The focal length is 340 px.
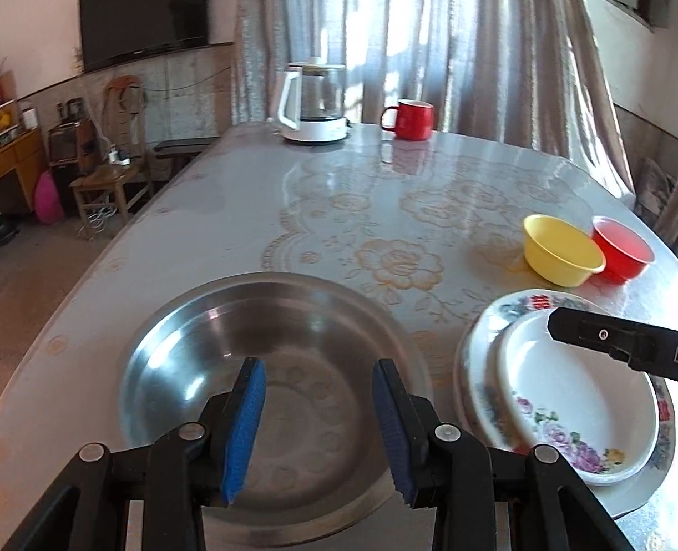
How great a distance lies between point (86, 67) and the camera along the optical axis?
1.496 metres

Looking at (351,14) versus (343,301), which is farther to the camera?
(351,14)

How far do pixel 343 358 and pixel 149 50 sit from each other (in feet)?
7.327

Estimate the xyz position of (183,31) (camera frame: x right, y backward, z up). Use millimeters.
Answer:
(-883, -1465, 1440)

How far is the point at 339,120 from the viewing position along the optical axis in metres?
0.637

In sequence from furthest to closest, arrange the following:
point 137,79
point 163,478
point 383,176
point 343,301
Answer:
1. point 137,79
2. point 383,176
3. point 343,301
4. point 163,478

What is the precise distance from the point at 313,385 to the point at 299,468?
0.205 feet

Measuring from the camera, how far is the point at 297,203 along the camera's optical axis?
0.440m

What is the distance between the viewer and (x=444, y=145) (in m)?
0.718

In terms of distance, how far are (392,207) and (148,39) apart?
207.9cm

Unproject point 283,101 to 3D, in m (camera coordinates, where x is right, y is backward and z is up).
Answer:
(-0.098, -0.561, 0.319)

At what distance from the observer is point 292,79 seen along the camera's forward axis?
1.801ft

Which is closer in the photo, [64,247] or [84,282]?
[84,282]

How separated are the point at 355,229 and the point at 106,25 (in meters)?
2.346

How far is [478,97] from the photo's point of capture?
1.593 m

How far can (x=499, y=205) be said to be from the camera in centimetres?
48.7

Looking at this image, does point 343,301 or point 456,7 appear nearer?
point 343,301

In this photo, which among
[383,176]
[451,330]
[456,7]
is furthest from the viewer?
[456,7]

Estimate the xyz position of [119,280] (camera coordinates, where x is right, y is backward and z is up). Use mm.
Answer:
(-225, -300, -5)

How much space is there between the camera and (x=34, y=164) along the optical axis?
1.724 m

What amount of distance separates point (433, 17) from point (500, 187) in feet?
4.816

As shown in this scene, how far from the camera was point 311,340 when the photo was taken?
0.782ft

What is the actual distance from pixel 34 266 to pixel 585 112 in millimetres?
3385
